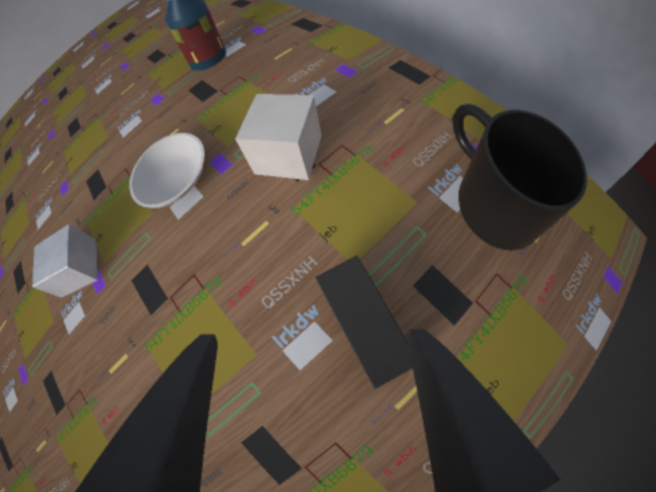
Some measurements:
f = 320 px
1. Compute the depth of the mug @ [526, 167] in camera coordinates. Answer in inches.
Around 9.8 in
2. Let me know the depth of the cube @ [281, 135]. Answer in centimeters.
Around 23.9 cm
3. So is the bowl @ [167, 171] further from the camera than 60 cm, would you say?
No
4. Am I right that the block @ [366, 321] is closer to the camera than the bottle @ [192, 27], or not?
Yes
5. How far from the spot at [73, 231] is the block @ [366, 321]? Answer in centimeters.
Around 29.4 cm
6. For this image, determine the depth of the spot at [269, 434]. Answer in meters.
Around 0.209 m
